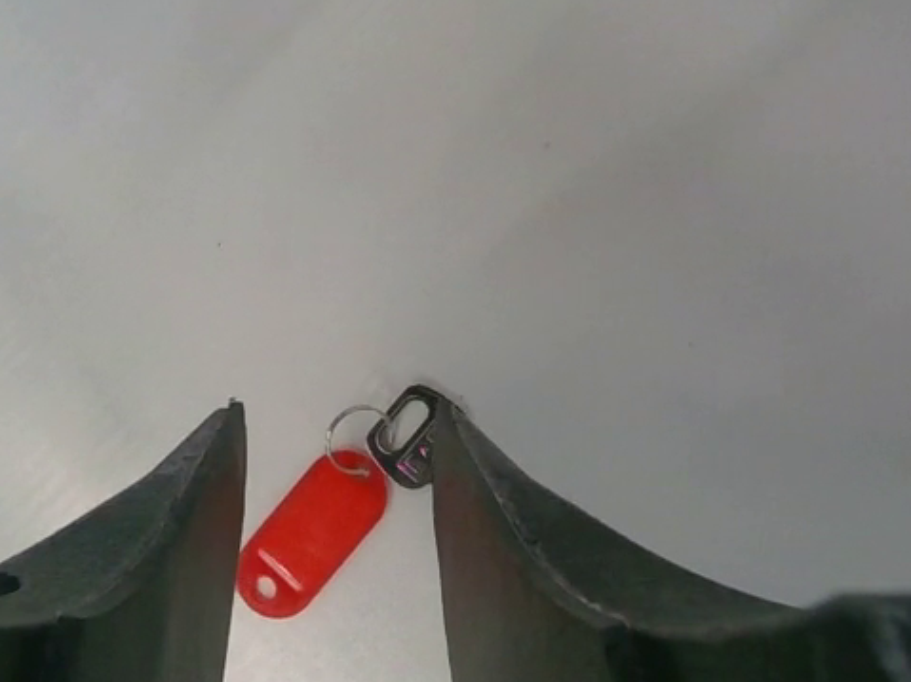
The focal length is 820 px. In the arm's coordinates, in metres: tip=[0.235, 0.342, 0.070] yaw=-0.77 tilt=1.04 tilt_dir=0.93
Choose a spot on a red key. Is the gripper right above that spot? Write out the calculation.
Red key: at (324, 519)
Going straight down, the gripper lands at: (389, 432)
Offset right in the picture ≈ -0.016 m
Offset up in the picture ≈ -0.022 m
Picture right, in the arm's axes = (cos(yaw), sin(yaw)) = (cos(-0.77), sin(-0.77)) = (0.718, -0.696)
Picture up, in the arm's axes = (-sin(yaw), cos(yaw)) = (0.696, 0.718)
Move = offset right × picture right + offset up × picture up = -0.016 × (0.718, -0.696) + (-0.022) × (0.696, 0.718) = (-0.027, -0.005) m
Goal = tip + move = (0.235, 0.342) + (-0.027, -0.005) = (0.208, 0.337) m
Distance to move = √((-0.027)² + (-0.005)²) = 0.027 m
Lined up (within 0.02 m)? 0.027 ≥ 0.02, so no
